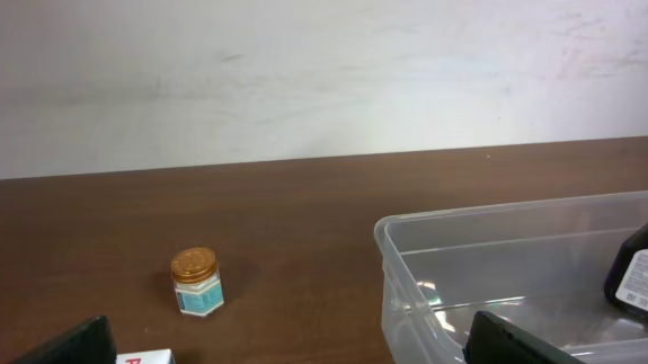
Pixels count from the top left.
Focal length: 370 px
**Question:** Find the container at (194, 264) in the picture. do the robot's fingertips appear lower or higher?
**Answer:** lower

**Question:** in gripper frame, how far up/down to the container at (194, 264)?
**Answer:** down 11.1 cm

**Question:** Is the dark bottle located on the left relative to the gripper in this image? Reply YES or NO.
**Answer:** NO

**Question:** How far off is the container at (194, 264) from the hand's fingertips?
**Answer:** 23.2 cm

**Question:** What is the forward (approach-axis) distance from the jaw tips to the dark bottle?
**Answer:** 16.8 cm

